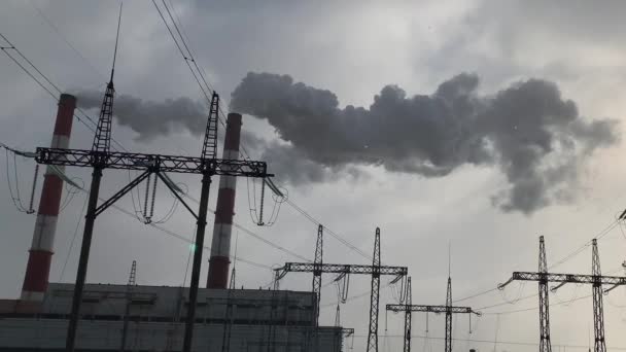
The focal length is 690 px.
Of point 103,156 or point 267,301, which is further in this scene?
point 267,301

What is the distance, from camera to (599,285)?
5922 centimetres

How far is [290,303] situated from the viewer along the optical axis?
6544 centimetres

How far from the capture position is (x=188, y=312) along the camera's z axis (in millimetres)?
28328

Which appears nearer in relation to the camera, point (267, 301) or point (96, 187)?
point (96, 187)

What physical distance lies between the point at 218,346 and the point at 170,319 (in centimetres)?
990

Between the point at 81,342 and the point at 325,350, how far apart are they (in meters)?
21.7

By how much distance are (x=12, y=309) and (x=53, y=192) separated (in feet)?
37.9

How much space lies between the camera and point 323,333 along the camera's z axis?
218 feet

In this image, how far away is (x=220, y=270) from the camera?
6381 cm

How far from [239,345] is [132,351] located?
9029mm

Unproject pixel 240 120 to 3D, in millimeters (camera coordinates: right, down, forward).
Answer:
(-6835, -5187, 65438)

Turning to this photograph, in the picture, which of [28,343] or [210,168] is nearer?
[210,168]

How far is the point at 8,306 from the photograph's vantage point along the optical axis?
63.7m

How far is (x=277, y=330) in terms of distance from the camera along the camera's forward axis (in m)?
60.8

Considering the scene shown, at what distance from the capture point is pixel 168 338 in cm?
5925

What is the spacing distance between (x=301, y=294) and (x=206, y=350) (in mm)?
12300

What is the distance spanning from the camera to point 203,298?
64.1 metres

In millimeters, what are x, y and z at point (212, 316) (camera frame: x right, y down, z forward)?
(-9444, 13221, 65375)

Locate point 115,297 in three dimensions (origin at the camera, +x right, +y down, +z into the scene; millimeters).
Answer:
(-18619, 11521, 65625)

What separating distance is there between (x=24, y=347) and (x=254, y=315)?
66.0 feet
